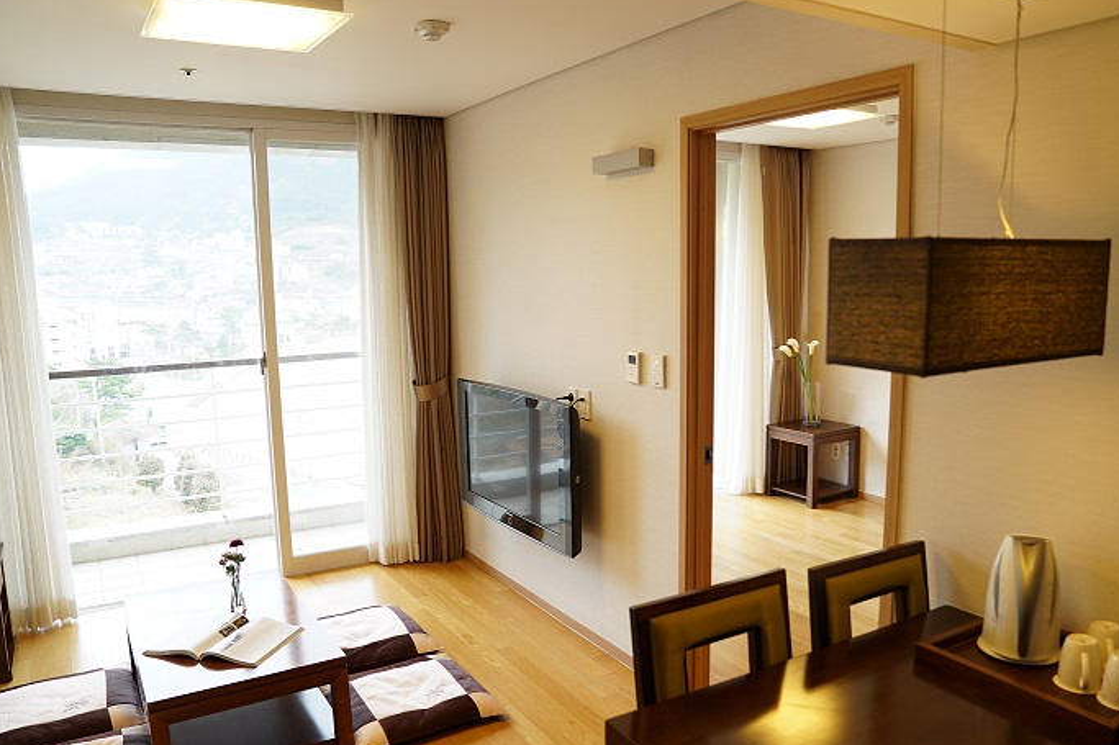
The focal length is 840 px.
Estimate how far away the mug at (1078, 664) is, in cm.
160.7
